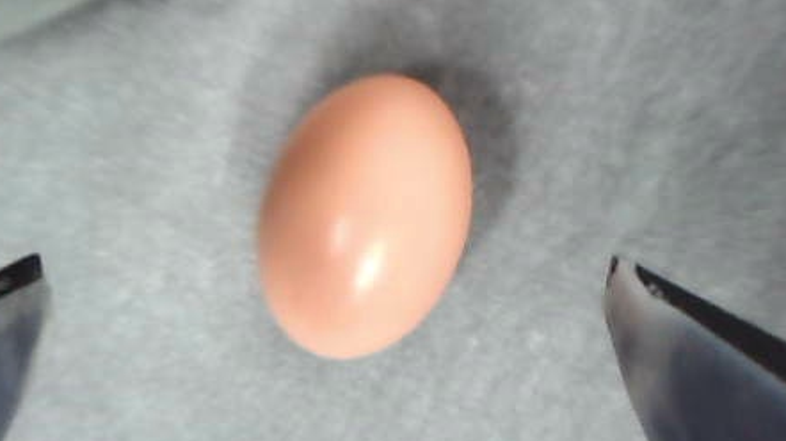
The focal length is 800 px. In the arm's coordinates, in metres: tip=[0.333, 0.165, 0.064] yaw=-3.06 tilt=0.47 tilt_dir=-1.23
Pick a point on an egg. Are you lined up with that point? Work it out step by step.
Egg: at (368, 210)
Spot straight below the gripper: (345, 263)
Gap right in the image ≈ 0.005 m
Gap up in the image ≈ 0.011 m
Image right, in the arm's axes = (cos(yaw), sin(yaw)) = (cos(-3.06), sin(-3.06)) = (-0.997, -0.082)
Image up, in the arm's axes = (-sin(yaw), cos(yaw)) = (0.082, -0.997)
Move = gap right * image right + gap up * image up = 0.005 * (-0.997, -0.082) + 0.011 * (0.082, -0.997) = (-0.004, -0.011) m
New position = tip + move = (0.333, 0.165) + (-0.004, -0.011) = (0.329, 0.154) m
Length of the move = sqrt((-0.004)^2 + (-0.011)^2) = 0.012 m
Lined up (within 0.02 m)? 0.012 < 0.02, so yes
